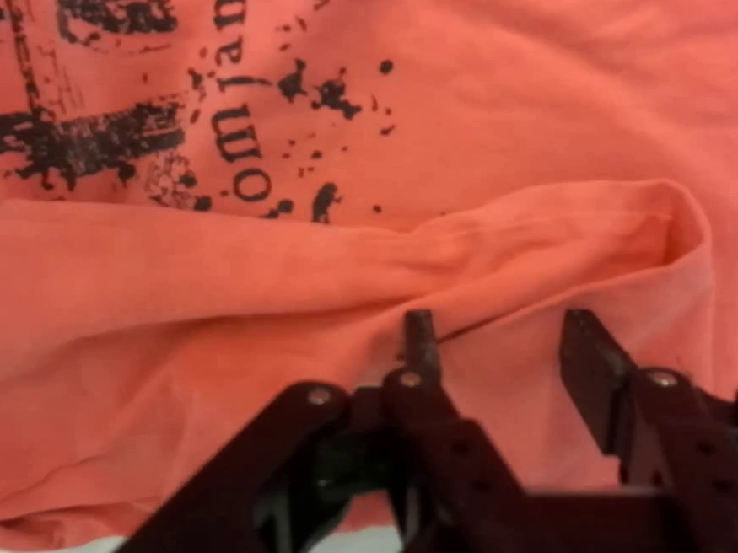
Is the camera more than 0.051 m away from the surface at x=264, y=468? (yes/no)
yes
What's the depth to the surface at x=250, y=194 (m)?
0.177 m
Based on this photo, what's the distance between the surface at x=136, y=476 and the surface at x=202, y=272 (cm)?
8.0 cm
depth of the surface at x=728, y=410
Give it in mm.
121 mm
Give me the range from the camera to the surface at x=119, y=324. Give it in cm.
16.8 cm
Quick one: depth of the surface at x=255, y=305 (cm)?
16.6 cm
